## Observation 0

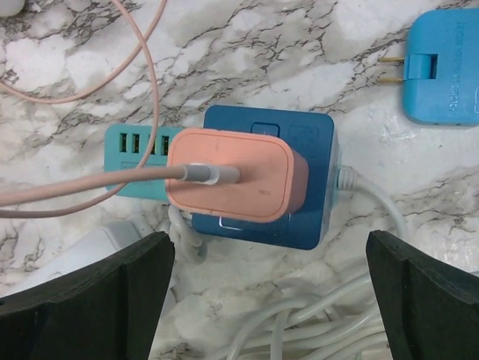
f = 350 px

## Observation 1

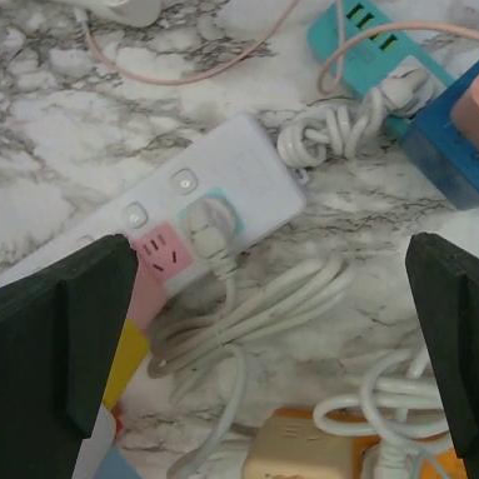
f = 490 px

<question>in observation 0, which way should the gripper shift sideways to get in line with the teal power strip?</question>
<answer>Left.</answer>
